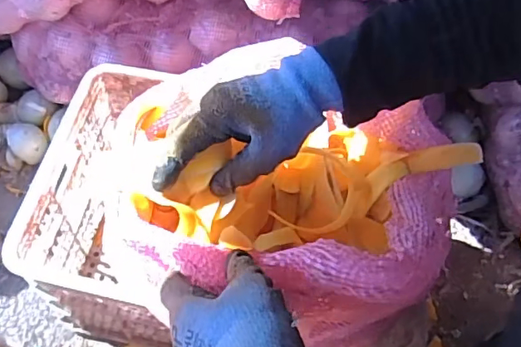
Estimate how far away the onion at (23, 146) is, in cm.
95.3
